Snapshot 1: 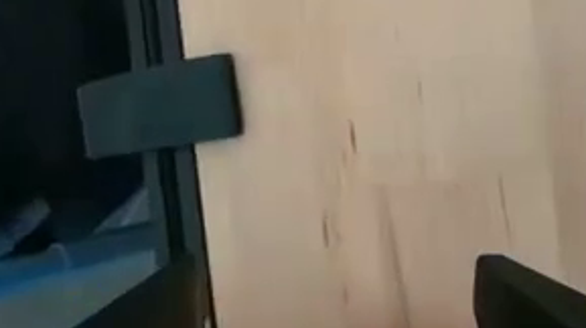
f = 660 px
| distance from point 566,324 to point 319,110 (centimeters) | 11 |
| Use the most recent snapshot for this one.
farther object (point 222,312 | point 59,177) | point 59,177 |
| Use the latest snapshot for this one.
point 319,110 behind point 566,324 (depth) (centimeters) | 10 |
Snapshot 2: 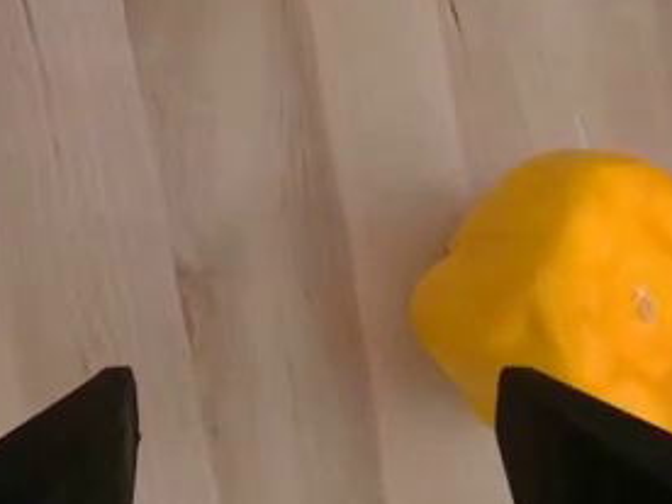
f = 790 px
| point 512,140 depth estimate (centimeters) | 25 |
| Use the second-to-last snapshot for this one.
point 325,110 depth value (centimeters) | 18 |
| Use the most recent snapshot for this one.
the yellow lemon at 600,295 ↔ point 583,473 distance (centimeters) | 9 |
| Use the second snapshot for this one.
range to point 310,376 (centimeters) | 23 |
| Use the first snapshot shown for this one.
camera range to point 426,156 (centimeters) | 17 |
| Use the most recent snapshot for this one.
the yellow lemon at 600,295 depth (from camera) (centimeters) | 17 |
